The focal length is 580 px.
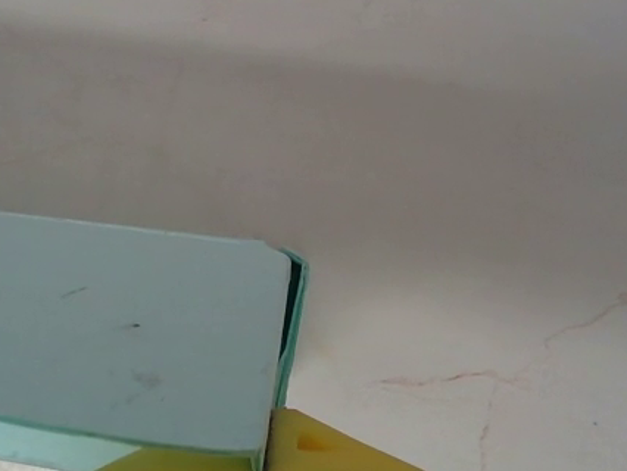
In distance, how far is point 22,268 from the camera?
0.273ft

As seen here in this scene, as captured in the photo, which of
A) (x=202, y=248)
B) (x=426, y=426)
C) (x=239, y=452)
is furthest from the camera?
(x=426, y=426)

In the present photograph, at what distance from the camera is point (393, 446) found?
19.3cm

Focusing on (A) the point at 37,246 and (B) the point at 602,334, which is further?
(B) the point at 602,334

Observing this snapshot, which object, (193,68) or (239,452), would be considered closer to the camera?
(239,452)

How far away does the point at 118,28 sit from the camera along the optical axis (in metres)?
0.199

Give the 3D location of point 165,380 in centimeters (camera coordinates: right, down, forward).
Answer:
(-1.9, 1.9, 7.2)

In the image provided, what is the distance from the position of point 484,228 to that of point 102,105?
0.452 feet

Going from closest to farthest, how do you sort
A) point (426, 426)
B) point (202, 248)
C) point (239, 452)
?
point (239, 452) → point (202, 248) → point (426, 426)

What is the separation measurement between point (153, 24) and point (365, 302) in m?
0.122

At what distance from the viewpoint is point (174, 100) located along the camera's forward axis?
0.650 feet

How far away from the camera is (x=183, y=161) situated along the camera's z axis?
197 millimetres

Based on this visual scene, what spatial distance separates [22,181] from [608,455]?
21.7 cm

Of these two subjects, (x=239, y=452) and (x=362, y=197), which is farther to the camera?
(x=362, y=197)

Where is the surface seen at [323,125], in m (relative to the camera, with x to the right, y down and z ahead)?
(0.003, -0.037, 0.198)

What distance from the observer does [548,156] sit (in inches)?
7.82

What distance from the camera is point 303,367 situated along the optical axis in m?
0.194

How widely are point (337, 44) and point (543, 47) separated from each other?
0.068 metres

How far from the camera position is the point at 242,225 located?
196mm

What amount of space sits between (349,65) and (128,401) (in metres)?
0.156

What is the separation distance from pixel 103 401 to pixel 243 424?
1.7cm

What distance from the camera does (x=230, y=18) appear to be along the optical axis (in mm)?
200

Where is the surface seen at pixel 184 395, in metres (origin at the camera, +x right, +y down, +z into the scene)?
(-0.016, 0.020, 0.071)
